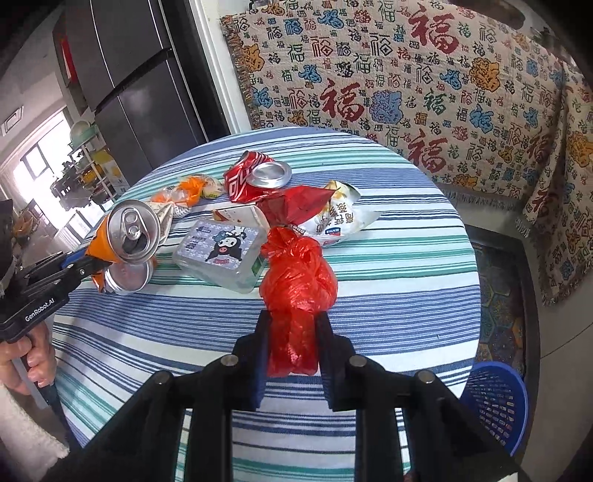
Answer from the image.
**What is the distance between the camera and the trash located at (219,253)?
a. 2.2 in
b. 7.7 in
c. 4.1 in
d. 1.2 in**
b. 7.7 in

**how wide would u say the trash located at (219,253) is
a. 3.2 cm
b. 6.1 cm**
b. 6.1 cm

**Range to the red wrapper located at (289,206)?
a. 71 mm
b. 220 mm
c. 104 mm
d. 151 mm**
d. 151 mm

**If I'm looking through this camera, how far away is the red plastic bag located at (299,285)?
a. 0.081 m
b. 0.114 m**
b. 0.114 m

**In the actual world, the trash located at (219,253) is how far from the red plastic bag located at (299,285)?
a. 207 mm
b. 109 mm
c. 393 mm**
b. 109 mm

